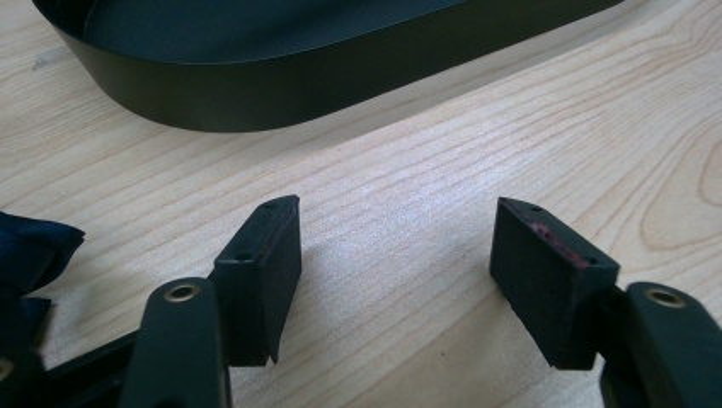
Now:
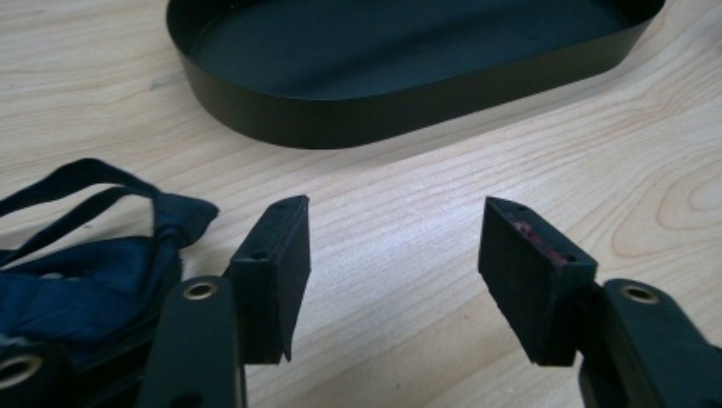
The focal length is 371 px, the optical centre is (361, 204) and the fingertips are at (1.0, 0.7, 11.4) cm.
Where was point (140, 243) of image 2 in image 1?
out of view
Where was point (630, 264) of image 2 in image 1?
[668, 259]
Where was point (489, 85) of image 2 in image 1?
[467, 29]
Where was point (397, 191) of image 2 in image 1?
[350, 180]
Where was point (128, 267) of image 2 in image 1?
out of view
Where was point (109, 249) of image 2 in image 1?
out of view
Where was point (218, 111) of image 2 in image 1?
[117, 92]
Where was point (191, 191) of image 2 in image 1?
[75, 201]
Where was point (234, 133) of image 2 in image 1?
[138, 118]
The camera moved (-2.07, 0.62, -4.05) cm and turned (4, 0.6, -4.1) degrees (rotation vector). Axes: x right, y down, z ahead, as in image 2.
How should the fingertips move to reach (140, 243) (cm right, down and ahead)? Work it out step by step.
Match in image 1: out of view, so can't triangulate
Estimated depth ≈ 12.9 cm
Right of the camera = (x - centre x) × depth / focal length = (140 - 361) × 12.9 / 371 = -7.7 cm
Down from the camera = (y - centre y) × depth / focal length = (243 - 204) × 12.9 / 371 = 1.4 cm
Offset = (right, down, depth) - fingertips = (-7.7, 1.4, 12.9) - (1.0, 0.7, 11.4) = (-8.7, 0.7, 1.5) cm
Is that point where the fingertips would close? no
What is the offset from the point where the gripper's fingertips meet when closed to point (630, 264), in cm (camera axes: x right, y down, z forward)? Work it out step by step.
Match in image 1: (668, 259)
Lens distortion: small
With the camera's turn undone = (668, 259) rotated by (-4, -0.6, 4.1) degrees = (660, 307)
Disparity in y = 307 - 264 = 43 px
Pixels from centre = 307 - 204 = 103 px
Depth = (focal length × move down - pixels from centre × move ahead) / disparity = (371 × 0.62 - 103 × (-4.05)) / 43 = (230.02 - (-417.15)) / 43 = 647.17 / 43 = 15.1 cm
Right of the camera = (x - centre x) × depth / focal length = (630 - 361) × 15.1 / 371 = 10.9 cm
Down from the camera = (y - centre y) × depth / focal length = (264 - 204) × 15.1 / 371 = 2.4 cm
Offset = (right, down, depth) - fingertips = (10.9, 2.4, 15.1) - (1.0, 0.7, 11.4) = (9.9, 1.7, 3.7) cm
Is that point where the fingertips would close? no
